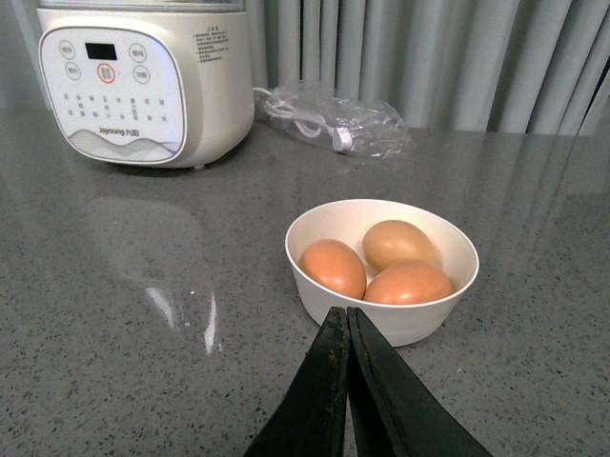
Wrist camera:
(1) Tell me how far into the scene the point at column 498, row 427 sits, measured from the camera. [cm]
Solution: Approx. 18.5 centimeters.
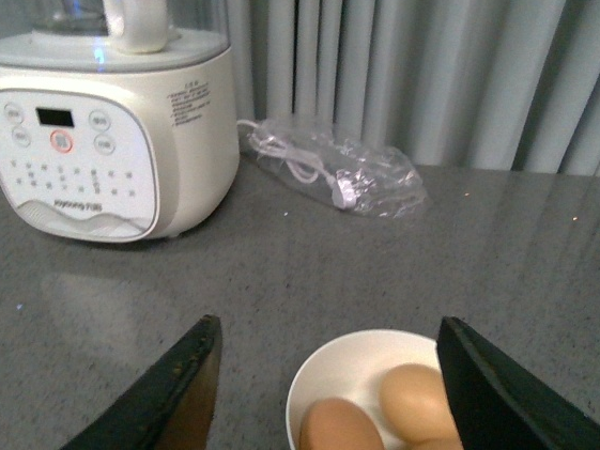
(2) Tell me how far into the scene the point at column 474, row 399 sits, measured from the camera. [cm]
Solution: Approx. 8.2 centimeters.
